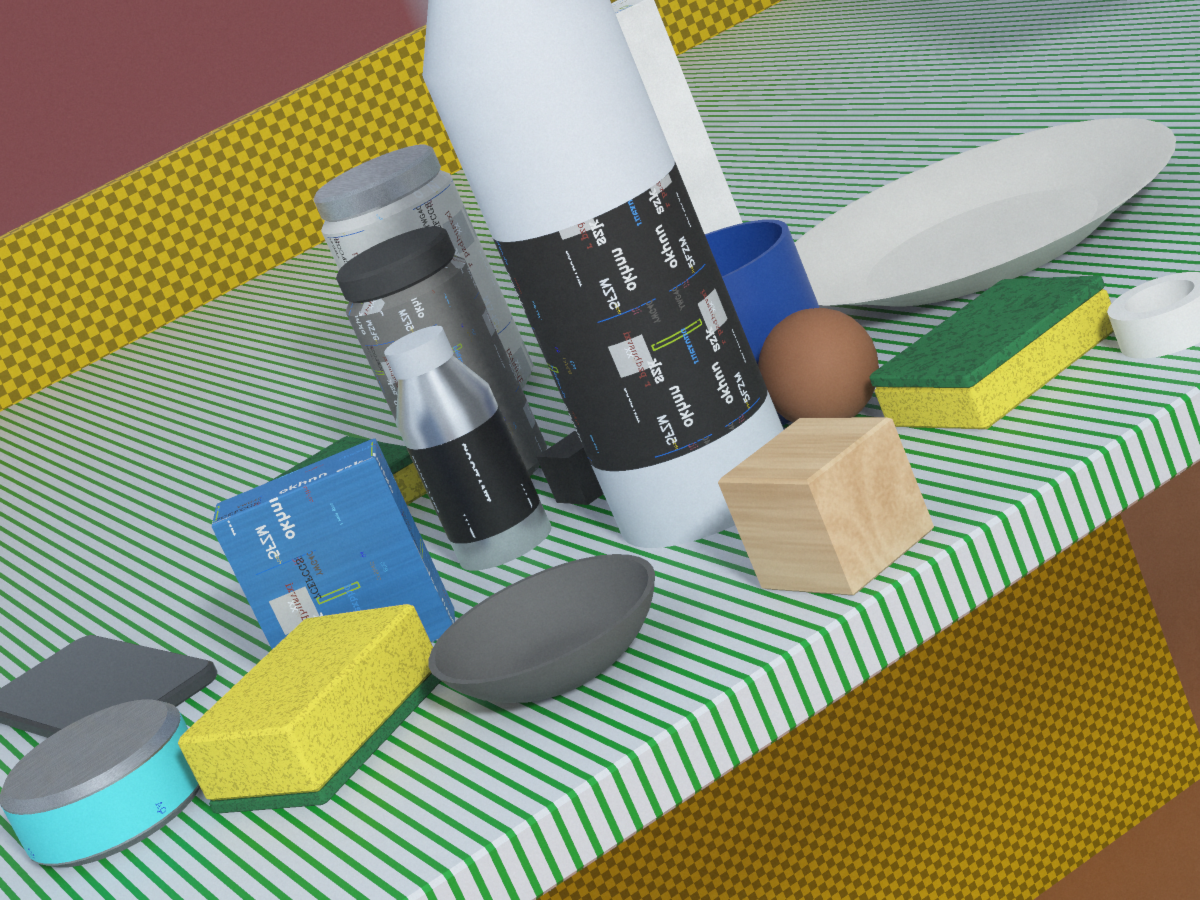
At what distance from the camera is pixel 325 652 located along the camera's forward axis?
1.051 m

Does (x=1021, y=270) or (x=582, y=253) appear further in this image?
(x=1021, y=270)

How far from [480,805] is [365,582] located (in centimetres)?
18.9

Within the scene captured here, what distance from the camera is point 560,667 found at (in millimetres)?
978

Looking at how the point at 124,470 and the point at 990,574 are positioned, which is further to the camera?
the point at 124,470

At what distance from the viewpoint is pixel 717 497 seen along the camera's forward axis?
1099 mm

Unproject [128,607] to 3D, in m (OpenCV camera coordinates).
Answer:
(-0.257, 0.086, 1.343)

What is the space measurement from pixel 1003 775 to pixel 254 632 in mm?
1338

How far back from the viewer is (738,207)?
5.270 ft

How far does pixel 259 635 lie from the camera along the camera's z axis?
121.9 centimetres

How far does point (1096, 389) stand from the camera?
3.551ft

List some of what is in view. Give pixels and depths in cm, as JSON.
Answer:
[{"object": "ball", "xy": [818, 365], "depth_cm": 113.5}, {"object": "can", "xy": [100, 784], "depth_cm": 102.9}]

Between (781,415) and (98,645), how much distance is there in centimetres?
37.6

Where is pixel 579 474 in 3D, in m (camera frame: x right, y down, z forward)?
(-0.010, 0.012, 1.200)

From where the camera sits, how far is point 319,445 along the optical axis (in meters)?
1.485

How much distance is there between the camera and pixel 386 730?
1.038 metres

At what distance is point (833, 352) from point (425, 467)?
200mm

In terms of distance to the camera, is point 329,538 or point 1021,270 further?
point 1021,270
